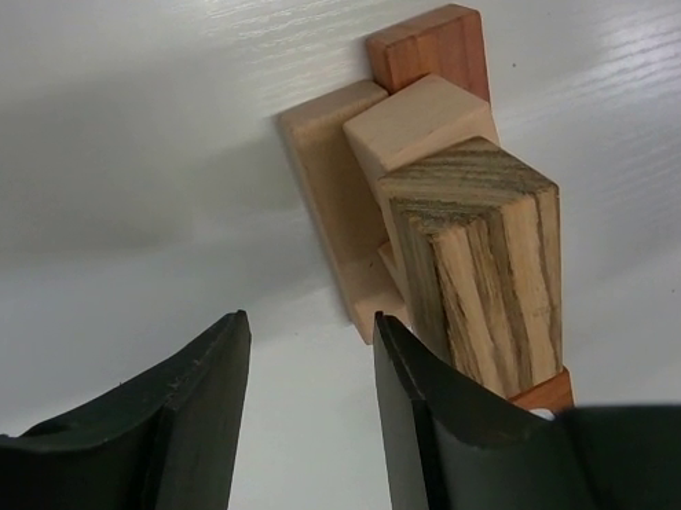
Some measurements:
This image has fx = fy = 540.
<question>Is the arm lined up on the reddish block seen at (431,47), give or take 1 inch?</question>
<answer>No</answer>
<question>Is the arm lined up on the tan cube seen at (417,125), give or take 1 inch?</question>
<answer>No</answer>
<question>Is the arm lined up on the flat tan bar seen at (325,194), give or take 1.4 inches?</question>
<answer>Yes</answer>
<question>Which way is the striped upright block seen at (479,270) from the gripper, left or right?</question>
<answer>Right</answer>
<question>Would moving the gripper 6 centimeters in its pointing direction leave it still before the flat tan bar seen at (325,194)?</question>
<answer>No</answer>
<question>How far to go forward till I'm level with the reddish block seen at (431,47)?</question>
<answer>Roughly 5.5 centimeters</answer>
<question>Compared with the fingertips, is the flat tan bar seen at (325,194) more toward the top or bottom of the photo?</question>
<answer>Top</answer>
